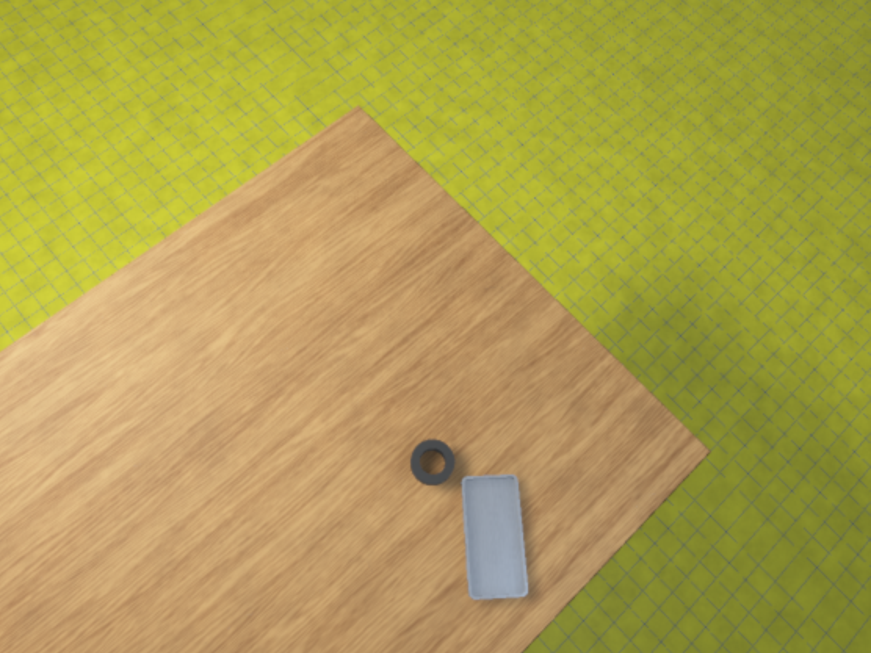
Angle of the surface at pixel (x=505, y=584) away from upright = 89°
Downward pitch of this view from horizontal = 70°
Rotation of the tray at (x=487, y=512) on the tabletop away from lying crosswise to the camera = 87°
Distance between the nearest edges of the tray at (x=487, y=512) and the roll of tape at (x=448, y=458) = 1.5 centimetres
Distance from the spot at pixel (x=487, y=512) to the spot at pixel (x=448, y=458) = 8.2 centimetres
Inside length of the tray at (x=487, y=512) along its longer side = 13.5 centimetres
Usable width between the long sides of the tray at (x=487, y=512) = 6.4 centimetres
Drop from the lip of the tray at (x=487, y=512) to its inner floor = 0.8 centimetres
